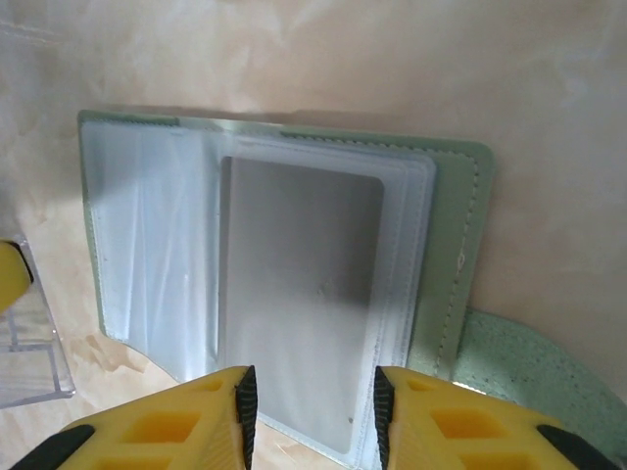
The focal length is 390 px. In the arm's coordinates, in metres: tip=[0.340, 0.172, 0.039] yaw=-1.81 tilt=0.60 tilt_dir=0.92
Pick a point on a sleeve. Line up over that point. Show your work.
Sleeve: at (294, 294)
Going straight down, the gripper lands at: (353, 349)
Gap right in the image ≈ -0.021 m
Gap up in the image ≈ 0.012 m
Image right, in the arm's axes = (cos(yaw), sin(yaw)) = (cos(-1.81), sin(-1.81)) = (-0.237, -0.972)
Image up, in the arm's axes = (-sin(yaw), cos(yaw)) = (0.972, -0.237)
Move = gap right · image right + gap up · image up = -0.021 · (-0.237, -0.972) + 0.012 · (0.972, -0.237) = (0.017, 0.018) m
Goal = tip + move = (0.340, 0.172) + (0.017, 0.018) = (0.357, 0.190) m
Length of the move = √(0.017² + 0.018²) = 0.025 m
Lined up to begin with (within 0.02 m)? 0.025 ≥ 0.02, so no
